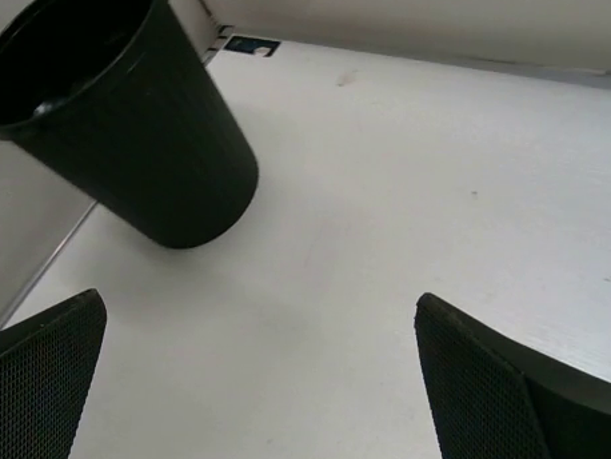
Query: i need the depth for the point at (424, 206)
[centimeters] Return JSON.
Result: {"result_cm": 57.8}
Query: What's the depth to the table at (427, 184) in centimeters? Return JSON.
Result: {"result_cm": 59.1}
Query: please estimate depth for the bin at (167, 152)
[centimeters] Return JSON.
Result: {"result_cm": 53.2}
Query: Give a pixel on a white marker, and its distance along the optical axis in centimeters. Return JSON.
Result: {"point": null, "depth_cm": null}
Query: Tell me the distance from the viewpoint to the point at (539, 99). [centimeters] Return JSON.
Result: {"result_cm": 59.8}
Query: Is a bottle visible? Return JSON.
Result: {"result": false}
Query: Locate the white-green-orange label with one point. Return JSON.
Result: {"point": null}
